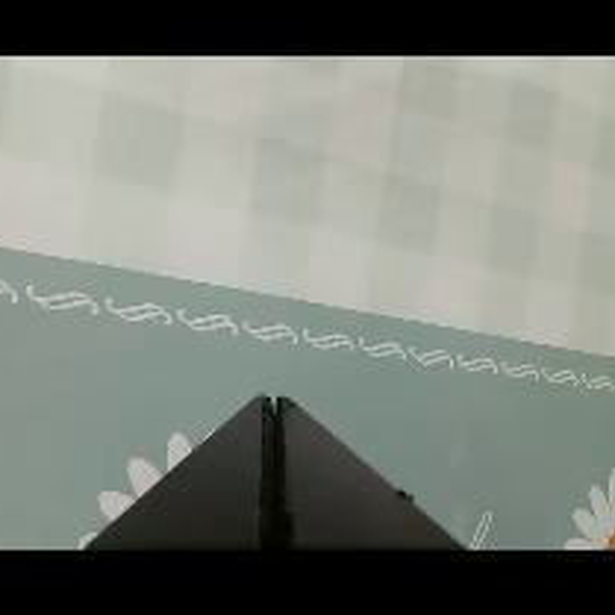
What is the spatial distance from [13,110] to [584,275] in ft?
1.16

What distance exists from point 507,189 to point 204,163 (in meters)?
0.19

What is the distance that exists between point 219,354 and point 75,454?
0.08 m

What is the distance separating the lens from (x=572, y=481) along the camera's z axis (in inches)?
18.27

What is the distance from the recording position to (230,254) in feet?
1.14

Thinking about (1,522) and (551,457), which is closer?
(1,522)

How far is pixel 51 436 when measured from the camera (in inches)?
12.13

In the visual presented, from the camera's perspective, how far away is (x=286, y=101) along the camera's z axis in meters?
0.36

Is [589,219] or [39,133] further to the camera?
[589,219]

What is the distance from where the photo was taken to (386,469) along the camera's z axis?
394mm

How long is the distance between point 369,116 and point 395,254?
7.6cm

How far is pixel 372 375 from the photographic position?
388mm

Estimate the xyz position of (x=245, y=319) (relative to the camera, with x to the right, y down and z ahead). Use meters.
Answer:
(-0.031, 0.006, 0.352)

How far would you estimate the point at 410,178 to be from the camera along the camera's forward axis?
1.300 ft

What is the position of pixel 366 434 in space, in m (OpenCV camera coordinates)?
(0.032, 0.069, 0.387)

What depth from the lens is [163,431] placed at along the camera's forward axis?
1.089 feet

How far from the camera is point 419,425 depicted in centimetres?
40.4

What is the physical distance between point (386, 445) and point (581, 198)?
0.682 feet

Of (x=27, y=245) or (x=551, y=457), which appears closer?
(x=27, y=245)

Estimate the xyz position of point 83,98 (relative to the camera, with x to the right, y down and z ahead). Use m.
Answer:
(-0.099, -0.093, 0.312)

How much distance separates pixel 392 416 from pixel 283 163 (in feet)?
0.49
